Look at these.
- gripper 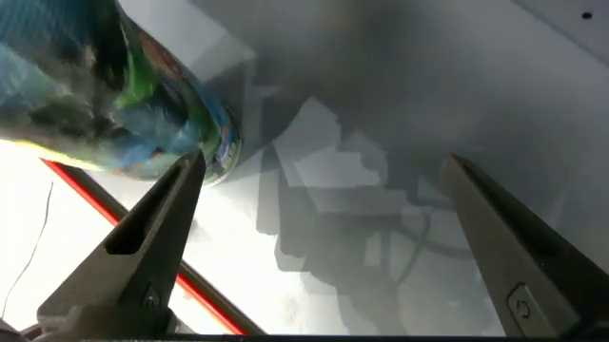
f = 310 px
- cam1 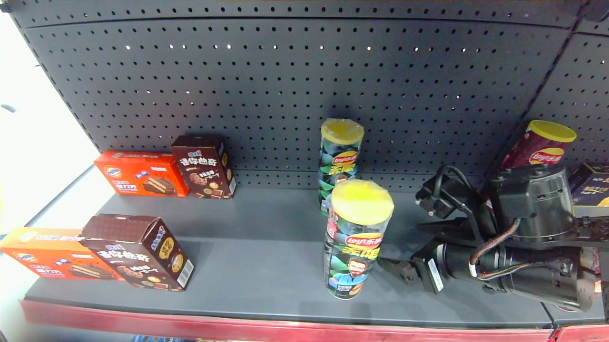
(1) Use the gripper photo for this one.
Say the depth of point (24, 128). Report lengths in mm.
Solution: 81
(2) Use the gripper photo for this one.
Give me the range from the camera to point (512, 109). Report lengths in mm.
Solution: 235
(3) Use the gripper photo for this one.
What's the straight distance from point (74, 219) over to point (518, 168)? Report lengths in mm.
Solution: 317
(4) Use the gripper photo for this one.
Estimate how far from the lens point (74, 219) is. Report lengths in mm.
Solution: 212
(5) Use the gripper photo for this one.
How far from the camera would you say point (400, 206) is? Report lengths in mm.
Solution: 220
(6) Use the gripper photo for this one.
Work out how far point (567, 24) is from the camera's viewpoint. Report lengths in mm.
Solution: 222
